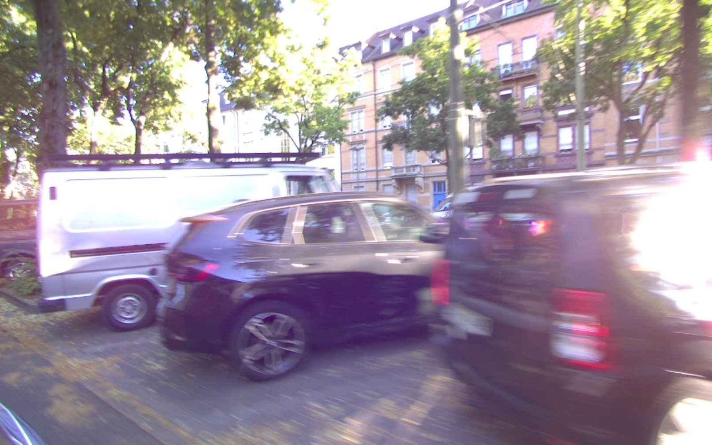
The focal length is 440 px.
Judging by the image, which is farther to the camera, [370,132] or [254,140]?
[254,140]

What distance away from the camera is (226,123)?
57353mm

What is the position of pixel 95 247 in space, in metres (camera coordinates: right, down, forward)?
(-3.26, 0.30, 5.62)

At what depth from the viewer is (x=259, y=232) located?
13.6 feet

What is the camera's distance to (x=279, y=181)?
6.45m

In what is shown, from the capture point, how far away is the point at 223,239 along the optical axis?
3841 millimetres

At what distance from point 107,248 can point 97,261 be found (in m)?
0.19

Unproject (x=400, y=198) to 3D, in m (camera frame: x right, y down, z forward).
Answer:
(0.45, -0.24, 4.45)

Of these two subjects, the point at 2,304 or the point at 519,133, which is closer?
the point at 2,304

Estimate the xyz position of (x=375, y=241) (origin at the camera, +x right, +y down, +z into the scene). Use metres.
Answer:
(0.19, 0.18, 4.33)

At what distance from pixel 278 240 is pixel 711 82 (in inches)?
259

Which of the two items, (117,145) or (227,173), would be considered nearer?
(227,173)

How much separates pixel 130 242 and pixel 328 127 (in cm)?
2062

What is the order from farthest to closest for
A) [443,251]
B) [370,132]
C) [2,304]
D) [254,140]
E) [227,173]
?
[254,140] > [370,132] > [2,304] > [227,173] > [443,251]

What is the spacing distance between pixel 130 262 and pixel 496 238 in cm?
487

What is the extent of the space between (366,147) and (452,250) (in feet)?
132

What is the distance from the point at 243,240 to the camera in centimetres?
384

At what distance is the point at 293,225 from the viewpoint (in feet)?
13.1

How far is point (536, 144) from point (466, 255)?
32897mm

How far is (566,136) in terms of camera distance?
31.3 metres

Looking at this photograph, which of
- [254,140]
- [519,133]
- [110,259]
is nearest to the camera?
[110,259]

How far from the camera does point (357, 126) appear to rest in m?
43.6

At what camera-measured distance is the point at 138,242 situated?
5787 mm
